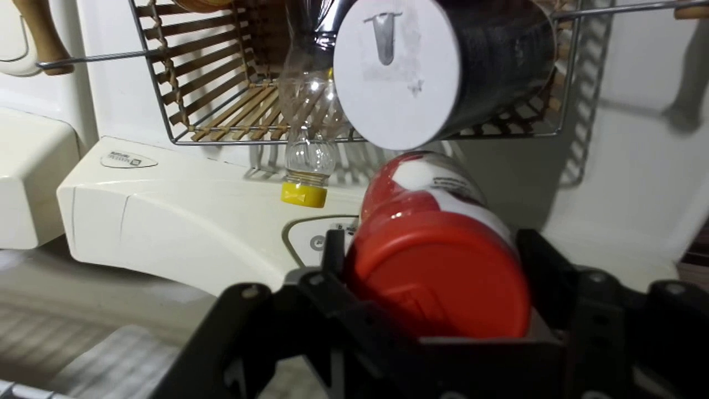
What's farther from the viewpoint: the spot at (225, 29) or the spot at (20, 76)?
A: the spot at (20, 76) B: the spot at (225, 29)
Answer: A
Distance of the spot at (389, 243) from the lens?
A: 0.08 meters B: 0.13 meters C: 0.05 meters
Answer: B
how far away is the spot at (337, 24) from the spot at (20, 76)
A: 0.68 meters B: 0.25 meters C: 0.41 meters
Answer: C
Determine the distance from the spot at (462, 15) to the spot at (195, 205).
A: 0.16 meters B: 0.23 meters C: 0.33 meters
Answer: C
